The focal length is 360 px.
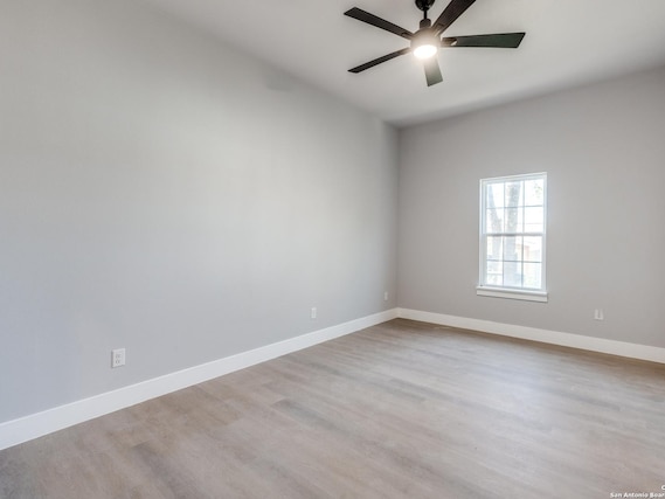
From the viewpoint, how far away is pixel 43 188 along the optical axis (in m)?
2.22

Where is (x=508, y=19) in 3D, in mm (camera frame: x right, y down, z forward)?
(1344, -1753, 2693)

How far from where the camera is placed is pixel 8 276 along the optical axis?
212 centimetres

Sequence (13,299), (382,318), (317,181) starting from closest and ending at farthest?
(13,299), (317,181), (382,318)

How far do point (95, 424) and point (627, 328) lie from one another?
4.83 meters

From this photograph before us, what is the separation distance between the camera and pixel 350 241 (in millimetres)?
4666

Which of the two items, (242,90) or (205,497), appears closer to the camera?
(205,497)

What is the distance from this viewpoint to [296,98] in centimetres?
385

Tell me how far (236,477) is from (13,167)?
218cm

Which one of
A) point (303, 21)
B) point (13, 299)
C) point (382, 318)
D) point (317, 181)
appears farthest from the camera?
point (382, 318)

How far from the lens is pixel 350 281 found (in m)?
4.67

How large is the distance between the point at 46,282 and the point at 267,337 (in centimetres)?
190

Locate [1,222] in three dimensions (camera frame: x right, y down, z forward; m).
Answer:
(-1.92, -0.16, 2.09)

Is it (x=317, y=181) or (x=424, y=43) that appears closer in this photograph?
(x=424, y=43)

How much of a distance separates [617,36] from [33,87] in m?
4.32

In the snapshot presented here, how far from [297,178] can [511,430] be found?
9.72 feet

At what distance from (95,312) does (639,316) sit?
4.92 m

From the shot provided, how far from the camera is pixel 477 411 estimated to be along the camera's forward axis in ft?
8.23

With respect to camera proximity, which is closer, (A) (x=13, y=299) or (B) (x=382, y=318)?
(A) (x=13, y=299)

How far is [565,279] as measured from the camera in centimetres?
405

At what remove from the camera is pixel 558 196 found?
4.09m

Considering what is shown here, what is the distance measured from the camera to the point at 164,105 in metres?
2.79

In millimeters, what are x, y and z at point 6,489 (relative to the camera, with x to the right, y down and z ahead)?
(-1583, 1163, 1748)
